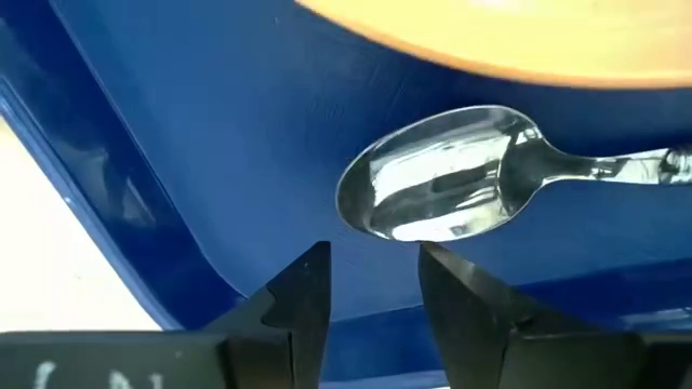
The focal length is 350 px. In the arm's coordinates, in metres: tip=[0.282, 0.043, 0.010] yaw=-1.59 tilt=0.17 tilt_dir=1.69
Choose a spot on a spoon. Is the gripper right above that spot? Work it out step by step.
Spoon: at (446, 178)
Where the gripper would land: (386, 229)
Offset right in the picture ≈ 0.020 m
Offset up in the picture ≈ 0.020 m
Picture right, in the arm's axes = (cos(yaw), sin(yaw)) = (cos(-1.59), sin(-1.59)) = (-0.019, -1.000)
Picture up, in the arm's axes = (-sin(yaw), cos(yaw)) = (1.000, -0.019)
Move = offset right × picture right + offset up × picture up = 0.020 × (-0.019, -1.000) + 0.020 × (1.000, -0.019) = (0.020, -0.020) m
Target = tip + move = (0.282, 0.043) + (0.020, -0.020) = (0.302, 0.023) m
Length of the move = √(0.020² + (-0.020)²) = 0.028 m
Lined up (within 0.02 m)? 0.028 ≥ 0.02, so no
